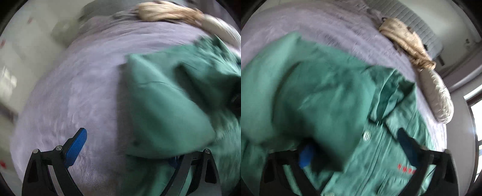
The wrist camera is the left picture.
**Question:** Which one's nearer, the point at [95, 55] or the point at [142, 89]? Format: JSON
**Answer:** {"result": "point at [142, 89]"}

**Question:** Distance of the point at [82, 58] from the lens, in centimeters? Format: JSON
**Answer:** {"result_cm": 33.7}

**Question:** how far the point at [69, 88] from the point at [95, 55]
In centimeters, please. Format: JSON
**Answer:** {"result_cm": 15.9}

